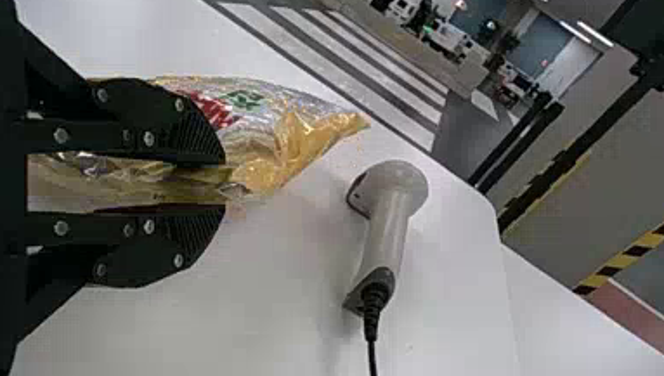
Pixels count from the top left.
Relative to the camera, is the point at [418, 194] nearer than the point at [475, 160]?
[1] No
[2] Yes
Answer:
2
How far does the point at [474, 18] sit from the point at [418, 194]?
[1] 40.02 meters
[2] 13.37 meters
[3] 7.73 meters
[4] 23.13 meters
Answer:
2
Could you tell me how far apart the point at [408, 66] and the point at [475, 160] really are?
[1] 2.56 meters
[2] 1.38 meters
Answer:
1
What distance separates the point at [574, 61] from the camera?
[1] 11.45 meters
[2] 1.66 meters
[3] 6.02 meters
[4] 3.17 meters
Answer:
1
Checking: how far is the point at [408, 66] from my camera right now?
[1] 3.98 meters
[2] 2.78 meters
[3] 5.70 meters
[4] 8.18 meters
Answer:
3
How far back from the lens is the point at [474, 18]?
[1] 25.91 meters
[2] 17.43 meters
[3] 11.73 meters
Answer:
3
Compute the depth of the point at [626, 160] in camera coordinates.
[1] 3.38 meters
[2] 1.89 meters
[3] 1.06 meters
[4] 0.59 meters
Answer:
2
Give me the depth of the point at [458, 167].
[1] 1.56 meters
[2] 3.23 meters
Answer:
2
